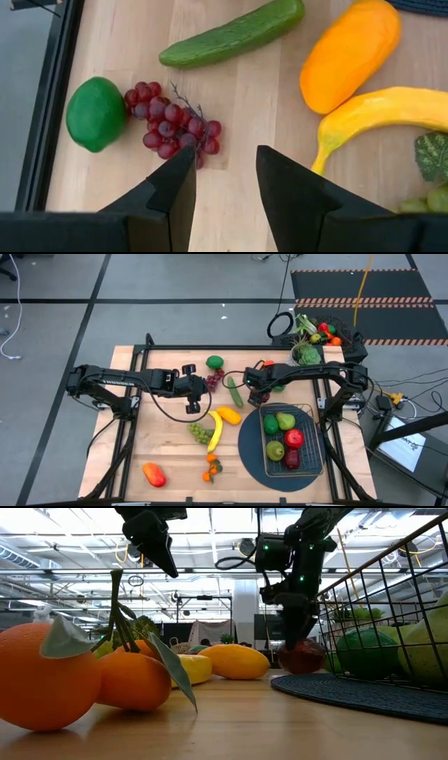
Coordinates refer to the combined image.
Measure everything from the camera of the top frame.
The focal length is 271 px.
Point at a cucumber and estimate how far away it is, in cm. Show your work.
Position in the image: (234, 32)
Opposite edges: (168, 66), (304, 7)
Apparent size = √((304 − 168)² + (66 − 7)²) = 148 px
Actual size ≈ 15.5 cm
Depth = focal length × actual size / apparent size = 271 × 15.5 / 148 = 28.4 cm
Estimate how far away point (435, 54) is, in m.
0.24
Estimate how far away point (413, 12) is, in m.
0.26
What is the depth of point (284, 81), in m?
0.29
